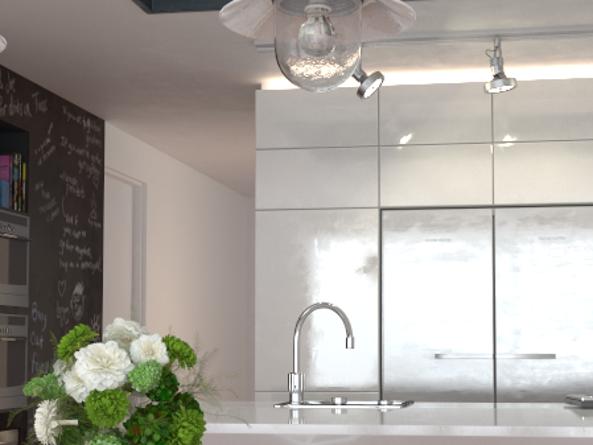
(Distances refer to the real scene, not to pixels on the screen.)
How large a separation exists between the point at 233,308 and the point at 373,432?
6.38 metres

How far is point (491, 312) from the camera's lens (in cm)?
568

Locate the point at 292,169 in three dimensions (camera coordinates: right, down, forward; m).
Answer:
(-0.02, -0.27, 5.94)

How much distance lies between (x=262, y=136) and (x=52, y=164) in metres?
1.21

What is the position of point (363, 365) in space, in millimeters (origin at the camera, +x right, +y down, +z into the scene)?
(333, 706, 5763)

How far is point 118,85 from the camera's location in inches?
245

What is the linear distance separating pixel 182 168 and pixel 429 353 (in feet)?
11.7

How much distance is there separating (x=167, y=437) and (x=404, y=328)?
3705mm

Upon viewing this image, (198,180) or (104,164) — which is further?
(198,180)

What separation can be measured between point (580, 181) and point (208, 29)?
194 centimetres

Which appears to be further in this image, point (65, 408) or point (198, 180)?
point (198, 180)

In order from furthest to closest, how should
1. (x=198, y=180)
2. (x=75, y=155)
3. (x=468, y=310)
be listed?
1. (x=198, y=180)
2. (x=75, y=155)
3. (x=468, y=310)

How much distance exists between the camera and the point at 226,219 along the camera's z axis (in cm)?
999

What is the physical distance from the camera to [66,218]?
21.5 feet

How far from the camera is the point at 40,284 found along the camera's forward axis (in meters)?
6.18

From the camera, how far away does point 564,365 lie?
5.58 meters

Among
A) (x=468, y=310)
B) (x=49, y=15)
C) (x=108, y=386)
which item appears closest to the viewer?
(x=108, y=386)

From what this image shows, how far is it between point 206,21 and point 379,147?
1.25 meters

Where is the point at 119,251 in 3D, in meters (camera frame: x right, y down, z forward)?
(-1.15, 0.19, 7.65)

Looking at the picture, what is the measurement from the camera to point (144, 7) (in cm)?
480

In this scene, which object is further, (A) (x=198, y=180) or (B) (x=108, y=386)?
(A) (x=198, y=180)

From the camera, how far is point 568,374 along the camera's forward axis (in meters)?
5.57

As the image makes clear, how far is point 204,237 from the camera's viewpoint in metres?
9.30
